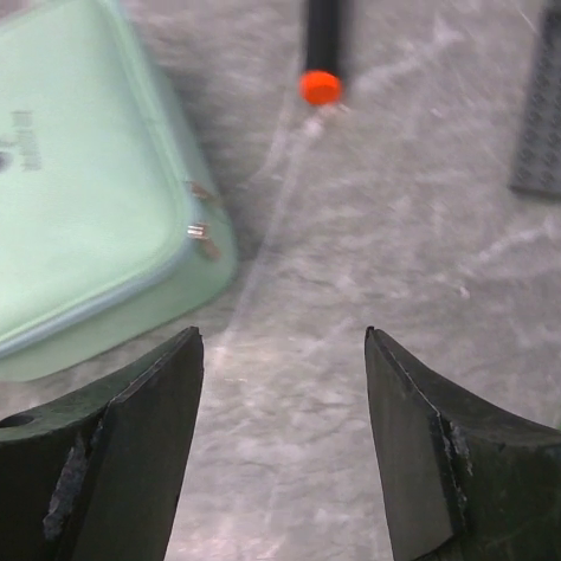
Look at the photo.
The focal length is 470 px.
To fit around the orange cap, the fingers should spread 3.4 cm.
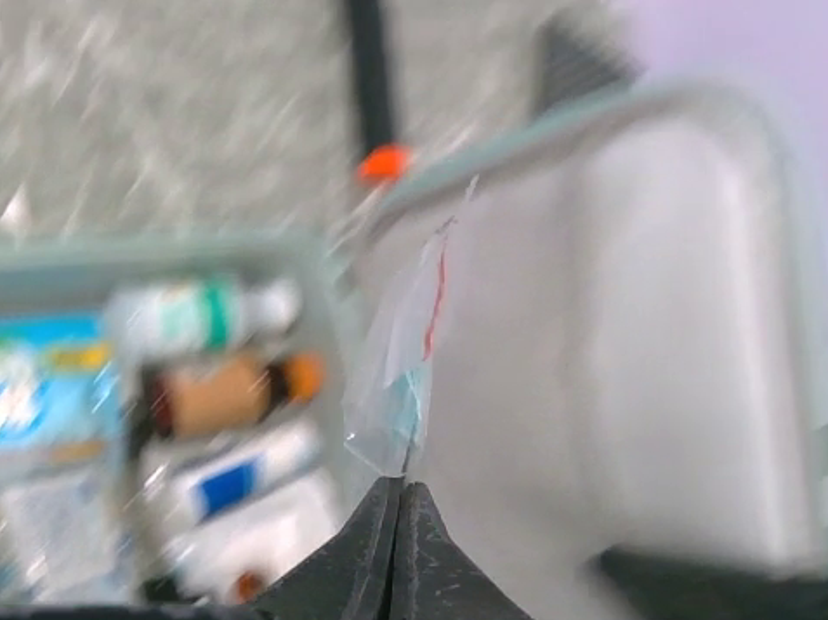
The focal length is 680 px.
To fit around the bottle @ (165, 318), the fingers should spread 4.5 cm.
